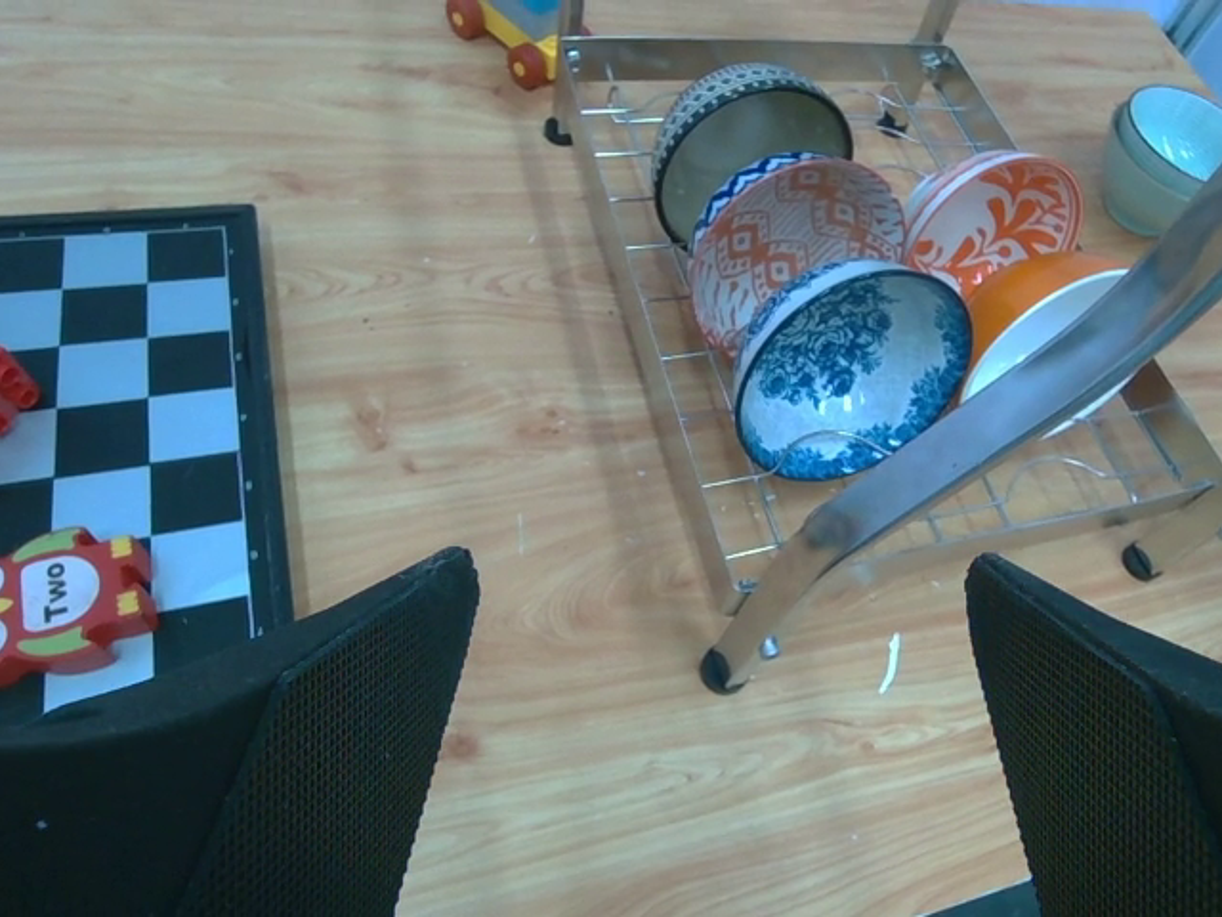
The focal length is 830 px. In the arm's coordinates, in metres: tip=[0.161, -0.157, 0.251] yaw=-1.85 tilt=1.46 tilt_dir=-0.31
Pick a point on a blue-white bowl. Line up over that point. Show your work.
Blue-white bowl: at (856, 354)
Going straight down, the gripper lands at: (589, 820)
Offset right in the picture: about 0.107 m
Offset up in the picture: about 0.219 m
Picture right, in the arm's axes = (cos(yaw), sin(yaw)) = (cos(-1.85), sin(-1.85)) = (-0.276, -0.961)
Picture up, in the arm's axes = (-sin(yaw), cos(yaw)) = (0.961, -0.276)
Move = offset right * picture right + offset up * picture up = 0.107 * (-0.276, -0.961) + 0.219 * (0.961, -0.276) = (0.181, -0.163) m
New position = tip + move = (0.161, -0.157) + (0.181, -0.163) = (0.342, -0.320) m
Distance to move = sqrt(0.181^2 + (-0.163)^2) = 0.244 m
Lined up already (within 0.02 m)? 0.244 >= 0.02, so no
